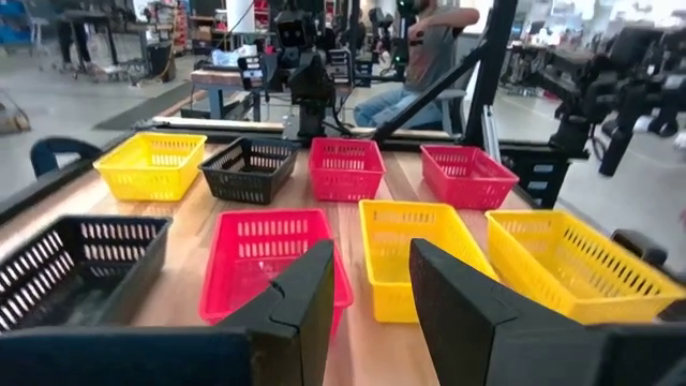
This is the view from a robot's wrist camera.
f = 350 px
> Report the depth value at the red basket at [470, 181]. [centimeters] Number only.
51.0
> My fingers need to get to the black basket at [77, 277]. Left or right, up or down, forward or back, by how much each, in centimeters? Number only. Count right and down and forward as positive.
[-27.4, 13.3, 19.3]
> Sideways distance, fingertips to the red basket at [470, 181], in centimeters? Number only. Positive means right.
17.1
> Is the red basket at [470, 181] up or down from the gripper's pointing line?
down
